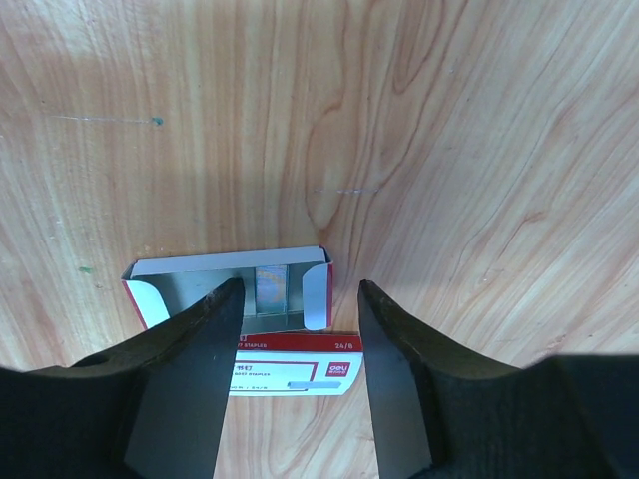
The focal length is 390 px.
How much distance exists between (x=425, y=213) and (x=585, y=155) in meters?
0.06

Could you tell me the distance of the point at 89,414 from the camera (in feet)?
0.17

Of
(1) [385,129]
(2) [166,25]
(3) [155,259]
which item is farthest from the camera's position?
(3) [155,259]

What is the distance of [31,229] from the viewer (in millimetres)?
124

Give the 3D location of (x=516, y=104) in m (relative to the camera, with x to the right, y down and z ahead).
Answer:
(0.059, -0.039, 0.114)

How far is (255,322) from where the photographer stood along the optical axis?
0.16 m

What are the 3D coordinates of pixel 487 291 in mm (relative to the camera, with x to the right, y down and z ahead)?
(76, 25, 173)

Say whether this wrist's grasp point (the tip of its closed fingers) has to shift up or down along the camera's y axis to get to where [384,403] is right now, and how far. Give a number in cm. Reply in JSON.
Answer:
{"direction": "down", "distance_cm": 2.1}

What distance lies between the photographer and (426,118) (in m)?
0.11

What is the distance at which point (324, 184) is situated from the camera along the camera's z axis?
125 millimetres

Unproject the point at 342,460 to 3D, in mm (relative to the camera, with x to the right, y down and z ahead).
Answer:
(20, 169, 291)

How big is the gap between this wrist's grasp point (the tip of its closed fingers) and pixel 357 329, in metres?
0.05

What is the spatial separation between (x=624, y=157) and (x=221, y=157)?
0.13m

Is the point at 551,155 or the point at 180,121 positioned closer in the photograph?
the point at 180,121

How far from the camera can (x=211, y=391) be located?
0.10 meters

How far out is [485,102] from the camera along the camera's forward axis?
4.43 inches

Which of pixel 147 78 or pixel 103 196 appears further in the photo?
pixel 103 196

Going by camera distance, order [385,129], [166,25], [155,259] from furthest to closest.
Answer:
[155,259] > [385,129] > [166,25]

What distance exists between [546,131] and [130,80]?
12.2 cm

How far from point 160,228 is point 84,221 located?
0.02 metres

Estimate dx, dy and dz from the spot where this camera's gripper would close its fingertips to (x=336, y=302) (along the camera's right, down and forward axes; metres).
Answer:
(0.015, 0.009, 0.017)

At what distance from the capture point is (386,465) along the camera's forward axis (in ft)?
0.31

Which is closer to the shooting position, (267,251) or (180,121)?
(180,121)

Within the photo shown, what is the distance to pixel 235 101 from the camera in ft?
0.34

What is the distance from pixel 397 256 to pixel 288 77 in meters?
0.08

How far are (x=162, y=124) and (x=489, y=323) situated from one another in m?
0.17

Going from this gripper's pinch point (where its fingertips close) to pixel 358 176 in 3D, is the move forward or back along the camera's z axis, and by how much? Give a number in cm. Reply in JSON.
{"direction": "back", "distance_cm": 2.4}
